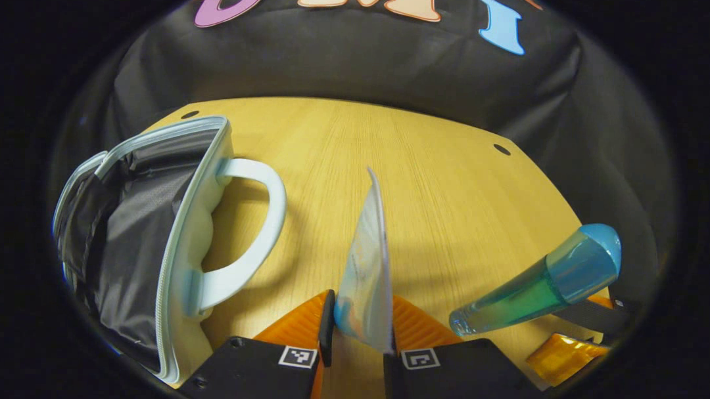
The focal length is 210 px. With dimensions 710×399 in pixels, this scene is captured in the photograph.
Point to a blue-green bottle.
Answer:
(539,285)

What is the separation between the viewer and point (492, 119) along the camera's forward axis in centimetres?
48.4

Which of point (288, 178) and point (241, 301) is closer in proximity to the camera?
point (241, 301)

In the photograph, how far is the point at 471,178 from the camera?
30.5 centimetres

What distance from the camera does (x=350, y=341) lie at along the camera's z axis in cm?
11.6

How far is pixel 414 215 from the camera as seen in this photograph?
0.741 ft

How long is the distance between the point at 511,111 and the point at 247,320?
755mm

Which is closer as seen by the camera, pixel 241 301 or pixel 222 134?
pixel 241 301

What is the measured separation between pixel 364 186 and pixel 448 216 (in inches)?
4.31

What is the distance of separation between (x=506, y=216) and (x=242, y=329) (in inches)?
13.65

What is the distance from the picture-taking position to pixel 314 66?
0.426 meters

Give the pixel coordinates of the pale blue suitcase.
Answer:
(158,252)

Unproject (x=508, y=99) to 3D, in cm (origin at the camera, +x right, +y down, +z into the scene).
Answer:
(43.6, -33.9, 41.9)

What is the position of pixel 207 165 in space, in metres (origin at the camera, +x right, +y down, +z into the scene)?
(-0.121, -0.033, 0.140)

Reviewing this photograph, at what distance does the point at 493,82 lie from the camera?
1.304 feet

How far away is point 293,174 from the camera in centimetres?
25.8

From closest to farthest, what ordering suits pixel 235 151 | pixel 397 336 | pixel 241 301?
pixel 397 336 → pixel 241 301 → pixel 235 151

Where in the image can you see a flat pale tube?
[369, 265]

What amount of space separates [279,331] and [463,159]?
399 mm

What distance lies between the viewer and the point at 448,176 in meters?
0.297
